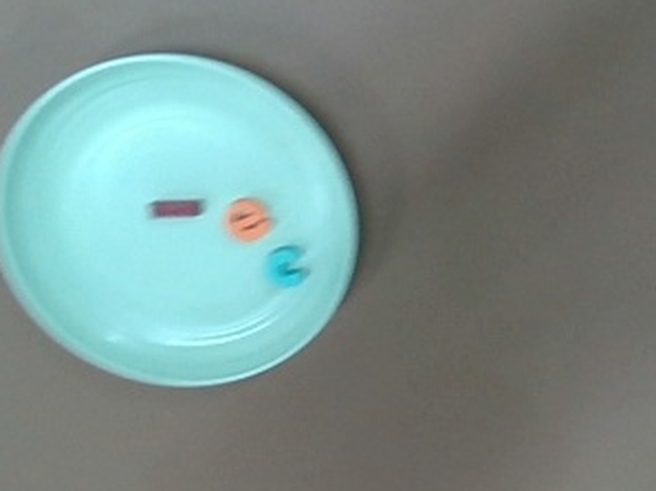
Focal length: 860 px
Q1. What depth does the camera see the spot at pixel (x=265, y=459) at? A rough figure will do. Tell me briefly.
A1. About 58 cm from the camera.

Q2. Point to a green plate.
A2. (x=111, y=315)

